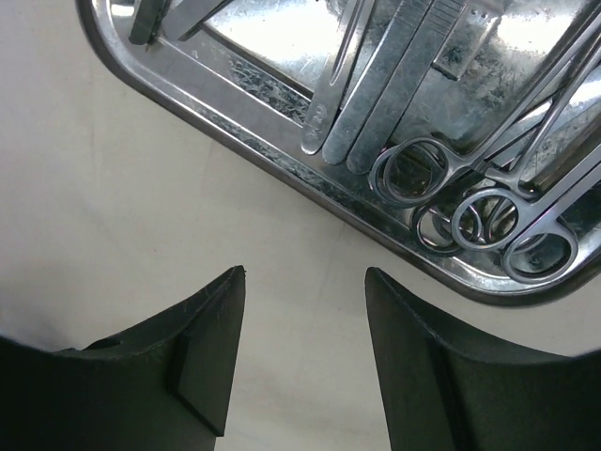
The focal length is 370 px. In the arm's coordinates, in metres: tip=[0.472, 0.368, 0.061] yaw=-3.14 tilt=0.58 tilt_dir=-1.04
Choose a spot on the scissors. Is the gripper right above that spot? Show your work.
Scissors: at (455, 164)
Spot straight below the gripper: (327, 242)
Gap right in the image ≈ 0.053 m
Gap up in the image ≈ 0.043 m
Image right, in the arm's axes = (cos(yaw), sin(yaw)) = (cos(-3.14), sin(-3.14)) = (-1.000, -0.002)
Image up, in the arm's axes = (-sin(yaw), cos(yaw)) = (0.002, -1.000)
Move = gap right × image right + gap up × image up = 0.053 × (-1.000, -0.002) + 0.043 × (0.002, -1.000) = (-0.053, -0.043) m
New position = tip + move = (0.472, 0.368) + (-0.053, -0.043) = (0.419, 0.325) m
Distance to move = √((-0.053)² + (-0.043)²) = 0.068 m
Lined up (within 0.02 m)? 0.068 ≥ 0.02, so no
